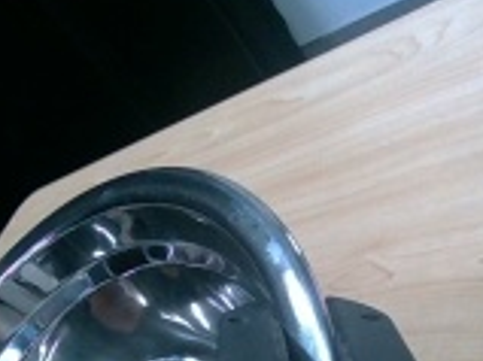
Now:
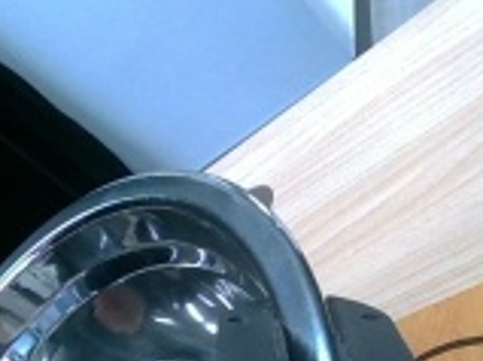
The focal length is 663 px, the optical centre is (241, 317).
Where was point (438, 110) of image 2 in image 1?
out of view
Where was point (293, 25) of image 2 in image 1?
out of view
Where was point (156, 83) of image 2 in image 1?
out of view
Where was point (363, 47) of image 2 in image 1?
out of view
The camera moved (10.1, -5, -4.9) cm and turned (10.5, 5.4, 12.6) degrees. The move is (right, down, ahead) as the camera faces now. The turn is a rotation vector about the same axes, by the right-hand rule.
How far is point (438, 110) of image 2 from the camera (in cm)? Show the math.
Match in image 1: out of view, so can't triangulate
Depth by eye ≈ 29.8 cm
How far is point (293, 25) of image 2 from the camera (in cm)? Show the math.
Match in image 1: out of view, so can't triangulate
Depth by eye ≈ 181.9 cm
